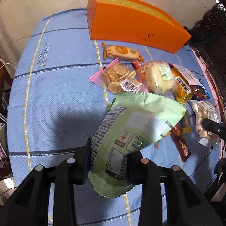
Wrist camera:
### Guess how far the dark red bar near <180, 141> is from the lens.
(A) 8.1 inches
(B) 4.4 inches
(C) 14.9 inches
(A)

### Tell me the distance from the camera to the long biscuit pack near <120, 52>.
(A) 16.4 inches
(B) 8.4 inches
(B)

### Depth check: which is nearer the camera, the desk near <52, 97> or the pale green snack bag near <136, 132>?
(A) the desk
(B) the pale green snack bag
(B)

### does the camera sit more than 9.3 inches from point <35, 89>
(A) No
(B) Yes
(A)

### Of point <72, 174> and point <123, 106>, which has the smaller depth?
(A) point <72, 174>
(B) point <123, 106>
(A)

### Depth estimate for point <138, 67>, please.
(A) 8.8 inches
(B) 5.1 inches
(A)

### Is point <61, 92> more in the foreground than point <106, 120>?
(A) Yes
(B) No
(B)

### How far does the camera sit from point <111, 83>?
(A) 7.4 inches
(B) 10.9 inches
(A)

